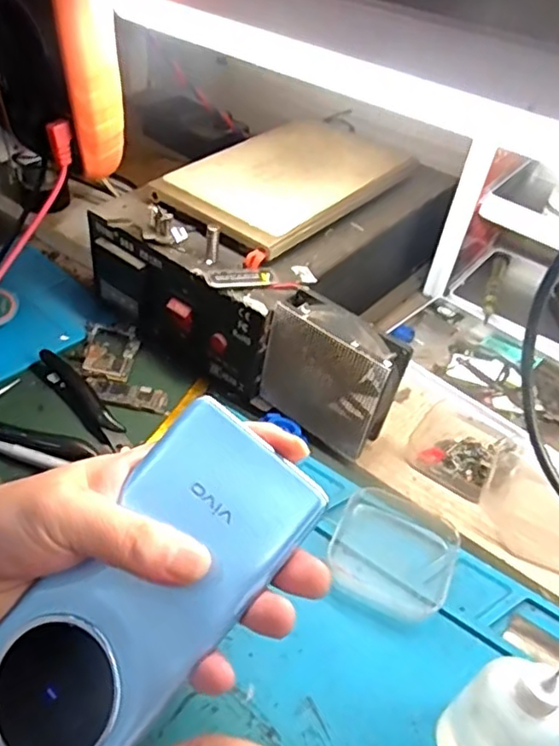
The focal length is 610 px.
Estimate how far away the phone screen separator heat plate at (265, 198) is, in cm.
46.1
